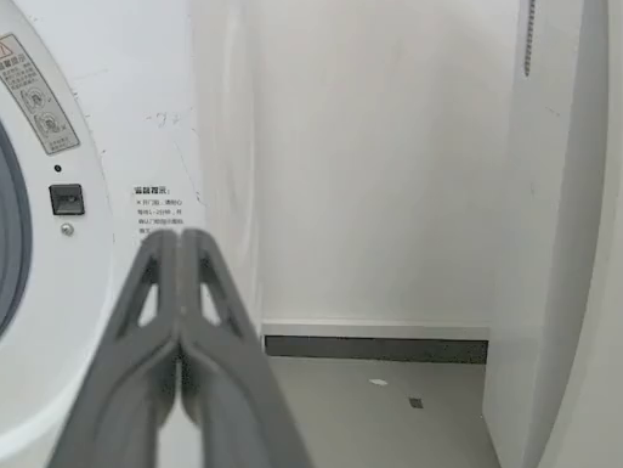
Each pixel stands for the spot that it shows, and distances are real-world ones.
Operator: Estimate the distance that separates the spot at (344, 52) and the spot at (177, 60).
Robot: ~53.7 cm
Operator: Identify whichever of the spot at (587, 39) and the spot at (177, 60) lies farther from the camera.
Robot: The spot at (587, 39)
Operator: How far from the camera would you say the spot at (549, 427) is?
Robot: ~69.2 cm
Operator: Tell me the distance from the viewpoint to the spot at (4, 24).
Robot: ~33.4 cm
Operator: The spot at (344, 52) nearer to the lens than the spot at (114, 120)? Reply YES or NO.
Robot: NO
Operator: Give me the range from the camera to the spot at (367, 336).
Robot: ~100.5 cm
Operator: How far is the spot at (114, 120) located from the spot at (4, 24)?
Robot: ~9.4 cm
